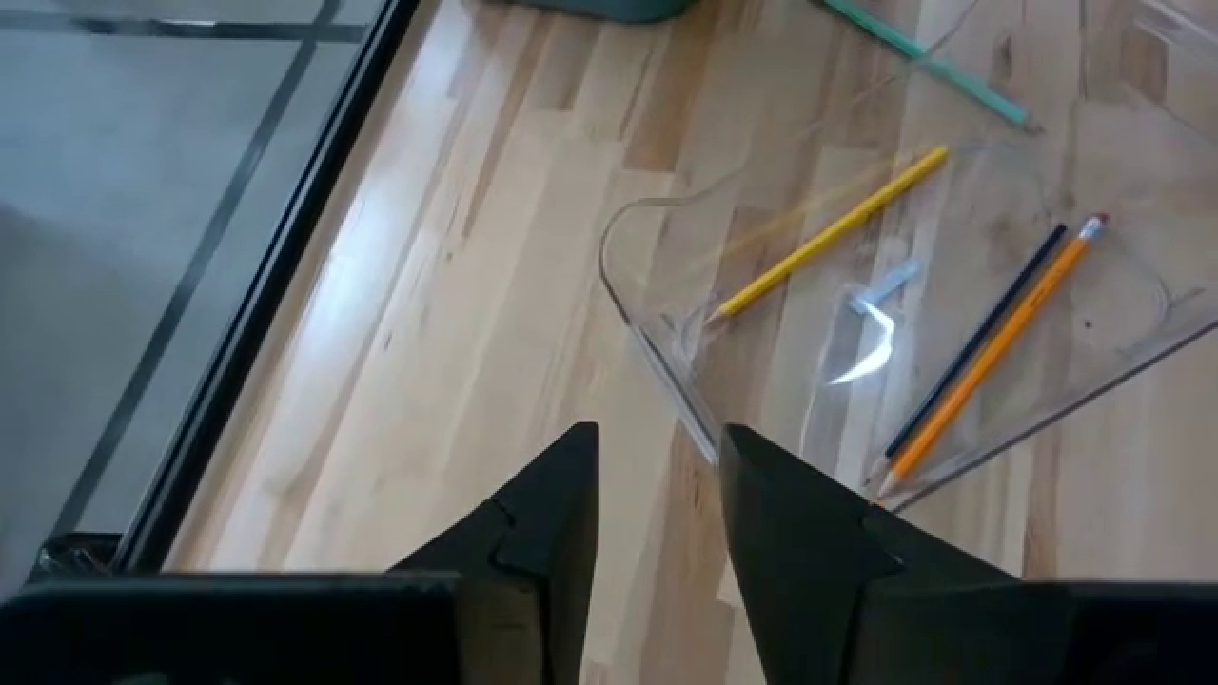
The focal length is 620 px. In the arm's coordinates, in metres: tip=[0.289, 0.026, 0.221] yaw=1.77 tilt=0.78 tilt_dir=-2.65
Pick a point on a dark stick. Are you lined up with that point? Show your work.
Dark stick: pixel (1009, 297)
Going straight down, the gripper lands at: (762, 552)
Gap right in the image: about 0.141 m
Gap up in the image: about 0.127 m
Image right, in the arm's axes = (cos(yaw), sin(yaw)) = (cos(1.77), sin(1.77)) = (-0.198, 0.980)
Image up, in the arm's axes = (-sin(yaw), cos(yaw)) = (-0.980, -0.198)
Move = gap right * image right + gap up * image up = 0.141 * (-0.198, 0.980) + 0.127 * (-0.980, -0.198) = (-0.152, 0.113) m
New position = tip + move = (0.289, 0.026) + (-0.152, 0.113) = (0.137, 0.139) m
Distance to move = sqrt((-0.152)^2 + 0.113^2) = 0.189 m
Lined up (within 0.02 m)? 0.189 >= 0.02, so no
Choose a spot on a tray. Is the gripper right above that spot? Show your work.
Tray: pixel (1110, 153)
Going straight down, the gripper lands at: (762, 552)
Gap right in the image: about 0.209 m
Gap up in the image: about 0.208 m
Image right, in the arm's axes = (cos(yaw), sin(yaw)) = (cos(1.77), sin(1.77)) = (-0.198, 0.980)
Image up, in the arm's axes = (-sin(yaw), cos(yaw)) = (-0.980, -0.198)
Move = gap right * image right + gap up * image up = 0.209 * (-0.198, 0.980) + 0.208 * (-0.980, -0.198) = (-0.245, 0.164) m
New position = tip + move = (0.289, 0.026) + (-0.245, 0.164) = (0.044, 0.190) m
Distance to move = sqrt((-0.245)^2 + 0.164^2) = 0.295 m
Lined up (within 0.02 m)? 0.295 >= 0.02, so no
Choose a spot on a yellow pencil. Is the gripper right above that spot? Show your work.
Yellow pencil: pixel (857, 217)
Going straight down, the gripper lands at: (762, 552)
Gap right in the image: about 0.072 m
Gap up in the image: about 0.186 m
Image right, in the arm's axes = (cos(yaw), sin(yaw)) = (cos(1.77), sin(1.77)) = (-0.198, 0.980)
Image up, in the arm's axes = (-sin(yaw), cos(yaw)) = (-0.980, -0.198)
Move = gap right * image right + gap up * image up = 0.072 * (-0.198, 0.980) + 0.186 * (-0.980, -0.198) = (-0.197, 0.034) m
New position = tip + move = (0.289, 0.026) + (-0.197, 0.034) = (0.092, 0.060) m
Distance to move = sqrt((-0.197)^2 + 0.034^2) = 0.200 m
Lined up (within 0.02 m)? 0.200 >= 0.02, so no
